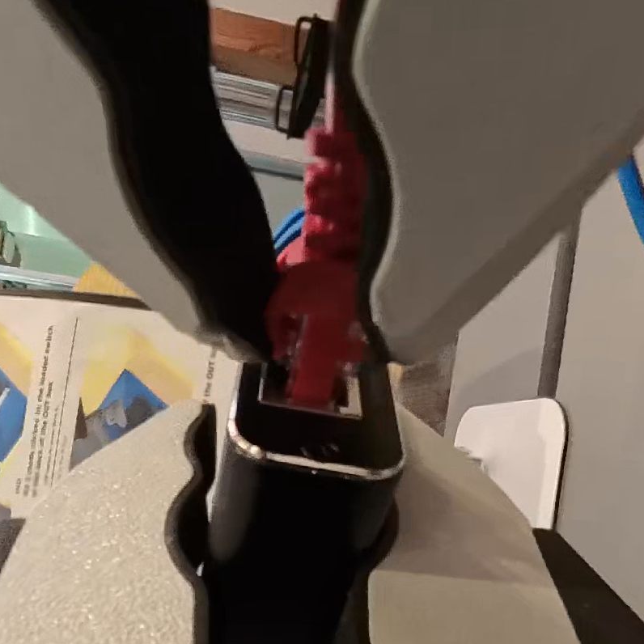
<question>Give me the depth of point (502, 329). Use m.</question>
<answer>About 0.564 metres</answer>
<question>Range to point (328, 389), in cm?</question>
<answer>About 8.2 centimetres</answer>
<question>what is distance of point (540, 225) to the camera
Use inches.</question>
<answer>About 2.3 inches</answer>
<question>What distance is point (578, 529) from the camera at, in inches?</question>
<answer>About 15.7 inches</answer>
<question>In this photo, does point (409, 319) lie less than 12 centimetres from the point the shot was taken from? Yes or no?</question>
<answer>Yes</answer>
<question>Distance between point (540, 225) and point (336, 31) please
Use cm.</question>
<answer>About 2.2 centimetres</answer>
